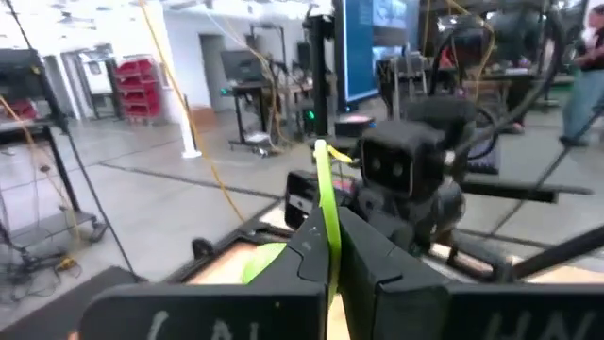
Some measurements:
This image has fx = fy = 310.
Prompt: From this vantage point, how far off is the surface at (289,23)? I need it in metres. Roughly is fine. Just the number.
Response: 5.80

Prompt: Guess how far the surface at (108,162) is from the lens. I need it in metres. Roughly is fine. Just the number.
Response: 4.78

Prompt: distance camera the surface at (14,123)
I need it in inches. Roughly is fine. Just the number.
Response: 90

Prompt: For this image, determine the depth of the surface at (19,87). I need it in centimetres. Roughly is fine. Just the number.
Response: 231

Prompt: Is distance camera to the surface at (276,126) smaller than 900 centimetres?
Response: yes

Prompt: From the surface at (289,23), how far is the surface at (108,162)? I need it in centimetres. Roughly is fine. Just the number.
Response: 402

